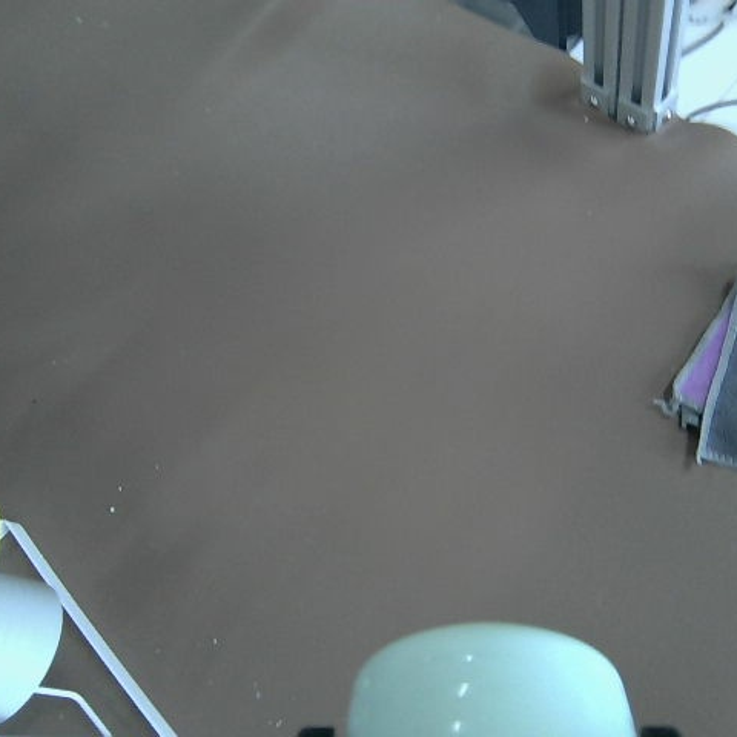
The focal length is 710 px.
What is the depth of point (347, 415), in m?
0.493
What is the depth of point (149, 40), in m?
0.695
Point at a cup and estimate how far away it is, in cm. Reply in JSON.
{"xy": [479, 679], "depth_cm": 13.3}
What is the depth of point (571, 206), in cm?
52.1
